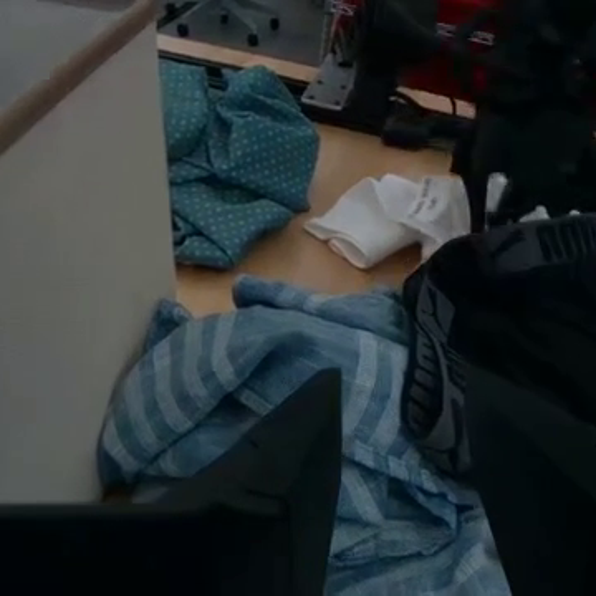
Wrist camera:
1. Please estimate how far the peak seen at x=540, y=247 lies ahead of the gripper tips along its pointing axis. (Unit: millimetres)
Roughly 215 mm.
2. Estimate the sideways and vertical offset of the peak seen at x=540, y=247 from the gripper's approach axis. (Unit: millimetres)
97 mm right / 22 mm down.
